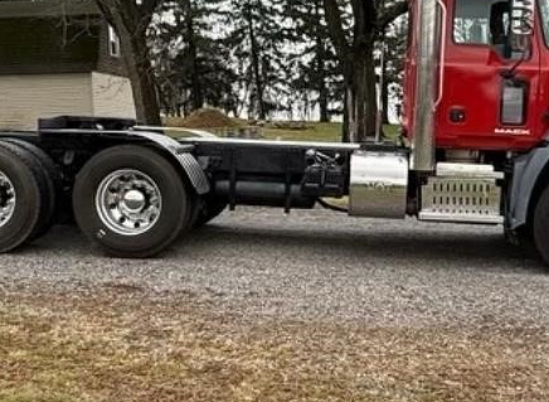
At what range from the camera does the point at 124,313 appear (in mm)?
5347

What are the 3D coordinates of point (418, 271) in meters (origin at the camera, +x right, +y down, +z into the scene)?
(1.29, 0.63, 6.98)

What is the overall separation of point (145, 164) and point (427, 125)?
260cm

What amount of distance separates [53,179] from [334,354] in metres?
4.26

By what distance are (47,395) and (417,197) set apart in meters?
4.55

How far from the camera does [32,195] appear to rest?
7.43 m

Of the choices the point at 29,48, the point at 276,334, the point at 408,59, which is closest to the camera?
the point at 276,334

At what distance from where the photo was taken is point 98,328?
16.2 feet

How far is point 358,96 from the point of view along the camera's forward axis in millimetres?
17938

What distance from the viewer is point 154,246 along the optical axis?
7327mm

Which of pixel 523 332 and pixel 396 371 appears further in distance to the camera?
pixel 523 332

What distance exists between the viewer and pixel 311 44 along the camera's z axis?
178 ft

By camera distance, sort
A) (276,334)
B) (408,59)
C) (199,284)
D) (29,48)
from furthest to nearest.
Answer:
1. (29,48)
2. (408,59)
3. (199,284)
4. (276,334)

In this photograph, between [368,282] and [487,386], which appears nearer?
[487,386]

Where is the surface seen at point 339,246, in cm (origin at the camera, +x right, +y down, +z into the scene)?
(69, 48, 827)

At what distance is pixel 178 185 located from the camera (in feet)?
24.0

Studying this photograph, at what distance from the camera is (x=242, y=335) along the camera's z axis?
4802 millimetres

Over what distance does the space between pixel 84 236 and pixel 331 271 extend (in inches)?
105

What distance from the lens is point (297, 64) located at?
182ft

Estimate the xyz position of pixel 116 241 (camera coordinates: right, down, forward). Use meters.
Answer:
(-1.45, 0.38, 7.40)

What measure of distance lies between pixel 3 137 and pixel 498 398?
5.75 m

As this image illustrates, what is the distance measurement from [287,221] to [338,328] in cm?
516
